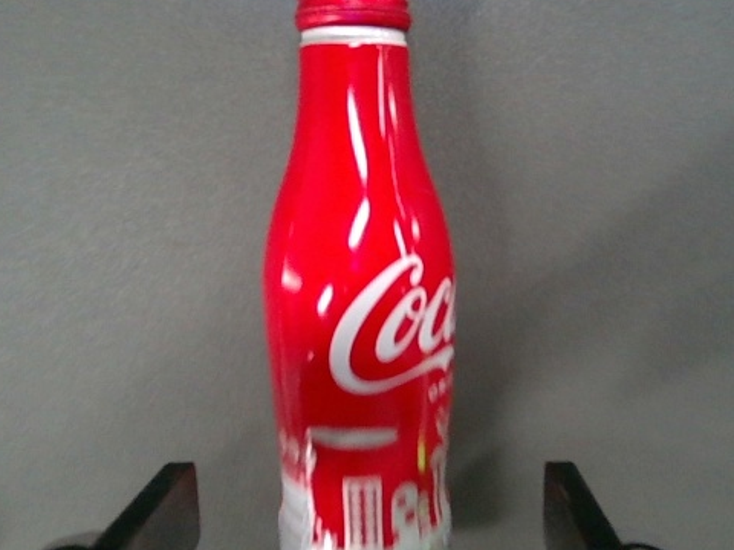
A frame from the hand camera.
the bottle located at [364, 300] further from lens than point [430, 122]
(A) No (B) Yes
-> A
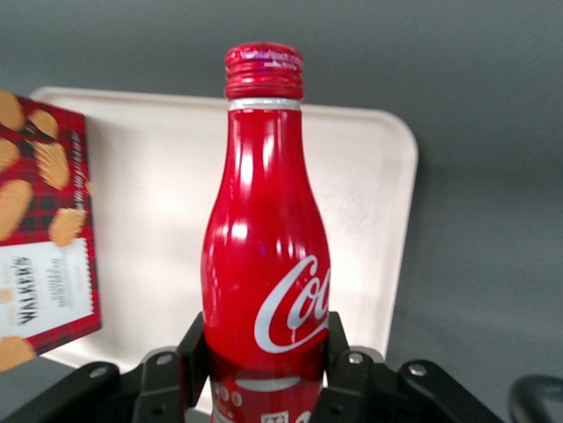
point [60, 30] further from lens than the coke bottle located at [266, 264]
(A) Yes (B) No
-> A
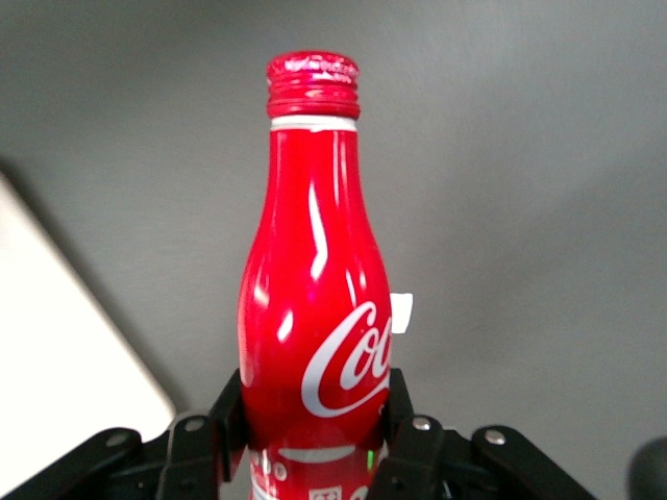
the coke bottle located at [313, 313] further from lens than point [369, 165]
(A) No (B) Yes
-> A
